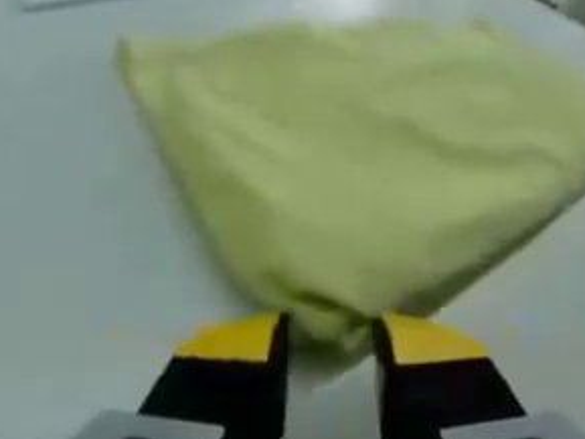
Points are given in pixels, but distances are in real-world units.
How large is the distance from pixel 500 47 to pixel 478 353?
342mm

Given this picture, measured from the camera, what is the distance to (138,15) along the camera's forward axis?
0.28 m

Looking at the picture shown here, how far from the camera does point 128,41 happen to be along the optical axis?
24.3 centimetres

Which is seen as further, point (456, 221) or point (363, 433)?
point (456, 221)

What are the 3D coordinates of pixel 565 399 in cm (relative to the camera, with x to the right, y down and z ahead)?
(9.5, 7.1, 12.3)

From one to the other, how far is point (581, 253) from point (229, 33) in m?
0.26

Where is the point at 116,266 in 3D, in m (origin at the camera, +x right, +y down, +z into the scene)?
(-0.061, 0.018, 0.141)

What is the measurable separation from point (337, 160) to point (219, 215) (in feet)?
0.20

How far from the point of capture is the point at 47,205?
151 mm

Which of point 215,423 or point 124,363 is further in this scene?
point 124,363

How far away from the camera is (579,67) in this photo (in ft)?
1.20

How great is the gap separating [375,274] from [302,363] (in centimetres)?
4.3

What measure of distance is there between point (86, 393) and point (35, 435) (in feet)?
0.07

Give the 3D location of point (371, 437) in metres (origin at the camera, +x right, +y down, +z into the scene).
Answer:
(0.021, 0.065, 0.114)

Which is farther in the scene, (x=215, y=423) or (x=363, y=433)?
(x=363, y=433)

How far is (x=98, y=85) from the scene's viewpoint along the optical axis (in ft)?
0.69

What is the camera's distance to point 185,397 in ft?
0.27

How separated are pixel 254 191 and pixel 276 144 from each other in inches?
1.36

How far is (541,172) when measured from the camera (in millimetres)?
215

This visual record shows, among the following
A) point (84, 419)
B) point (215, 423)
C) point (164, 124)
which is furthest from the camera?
point (164, 124)

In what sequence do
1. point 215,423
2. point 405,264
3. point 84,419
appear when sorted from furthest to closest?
point 405,264 → point 84,419 → point 215,423

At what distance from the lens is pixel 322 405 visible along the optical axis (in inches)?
4.71

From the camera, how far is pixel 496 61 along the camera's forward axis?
12.29 inches
